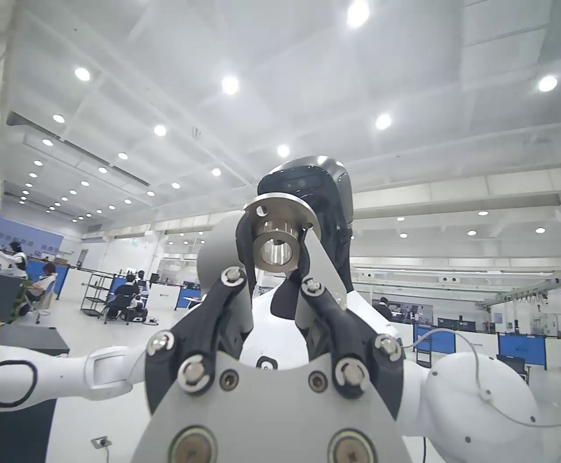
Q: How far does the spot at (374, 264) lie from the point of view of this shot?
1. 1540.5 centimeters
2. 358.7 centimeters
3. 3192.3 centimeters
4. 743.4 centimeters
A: 4. 743.4 centimeters
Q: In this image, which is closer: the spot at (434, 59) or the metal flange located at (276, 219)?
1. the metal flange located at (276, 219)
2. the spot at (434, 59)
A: 1. the metal flange located at (276, 219)
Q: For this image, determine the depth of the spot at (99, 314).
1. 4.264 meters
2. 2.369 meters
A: 1. 4.264 meters
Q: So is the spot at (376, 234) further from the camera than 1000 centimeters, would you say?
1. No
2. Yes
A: 1. No
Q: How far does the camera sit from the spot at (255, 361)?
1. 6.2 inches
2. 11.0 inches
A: 2. 11.0 inches
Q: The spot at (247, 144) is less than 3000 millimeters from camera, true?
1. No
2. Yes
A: 1. No
